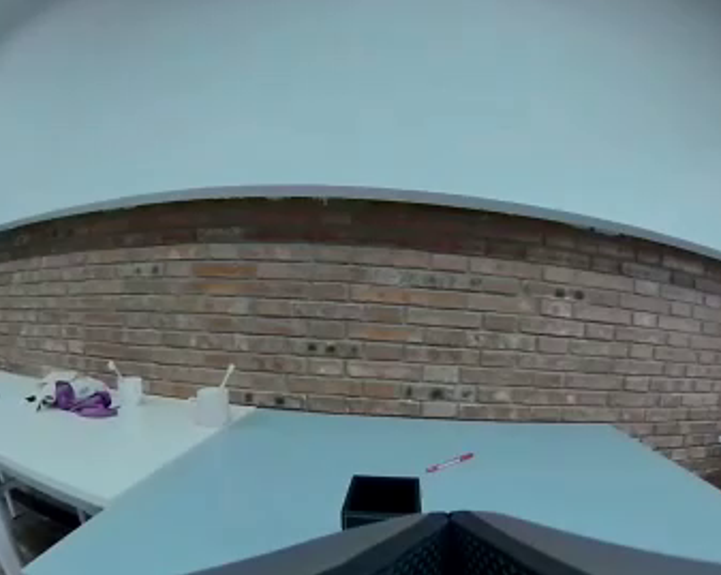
In this picture, how far from the camera is pixel (366, 323)? A rough figure will do.
91 cm
Measure how far pixel (638, 511) and pixel (375, 402) are from each other. A rough figure will do.
70 cm
How far from the camera would you say pixel (642, 370) is? A rough figure will do.
74 cm
Is pixel (548, 116) at less than 200 cm from the camera? Return a boolean.
true
Is distance camera to pixel (638, 511) smaller than 20 cm? Return a boolean.
false
Let me know whether pixel (157, 146) is farther from the camera than 38 cm. Return a boolean.
true
Let me know the depth of pixel (463, 75). A rough figure will do.
79 cm
What's the depth of pixel (375, 402) in this frame? A rough figure will do.
88 cm
